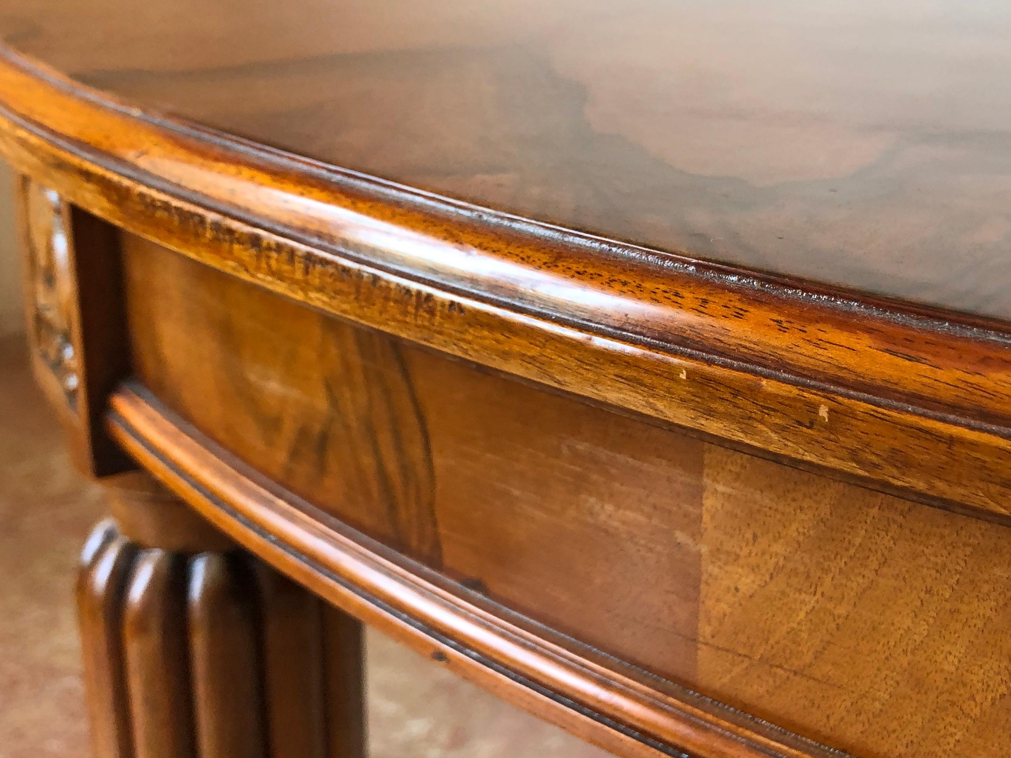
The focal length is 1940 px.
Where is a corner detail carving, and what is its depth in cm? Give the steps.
Location: (50, 287)
Endpoints: (40, 186), (65, 402)
Size in the image = sqrt((65 - 40)**2 + (402 - 186)**2) = 217 px
Physical size ~ 7.2 cm
Depth = focal length * physical size / size in the image = 1940 * 7.2 / 217 = 64.4 cm
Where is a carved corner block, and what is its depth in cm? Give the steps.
Location: (75, 318)
Endpoints: (48, 188), (102, 476)
Size in the image = sqrt((102 - 48)**2 + (476 - 188)**2) = 293 px
Physical size ~ 9.5 cm
Depth = focal length * physical size / size in the image = 1940 * 9.5 / 293 = 62.9 cm
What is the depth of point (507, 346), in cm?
46.3
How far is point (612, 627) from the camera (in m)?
0.505
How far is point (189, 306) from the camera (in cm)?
58.2
